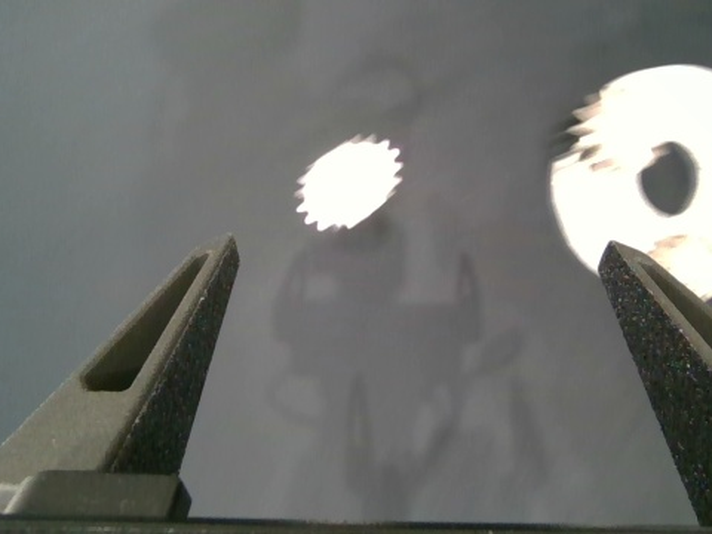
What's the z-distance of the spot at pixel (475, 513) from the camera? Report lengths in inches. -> about 12.8 in
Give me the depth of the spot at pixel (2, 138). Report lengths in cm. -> about 30.0 cm
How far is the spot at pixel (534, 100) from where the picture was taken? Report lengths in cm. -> about 30.1 cm
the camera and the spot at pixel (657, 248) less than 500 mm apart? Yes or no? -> yes
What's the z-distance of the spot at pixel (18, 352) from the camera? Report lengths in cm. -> about 31.0 cm
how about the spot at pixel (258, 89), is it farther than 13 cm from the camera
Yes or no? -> yes
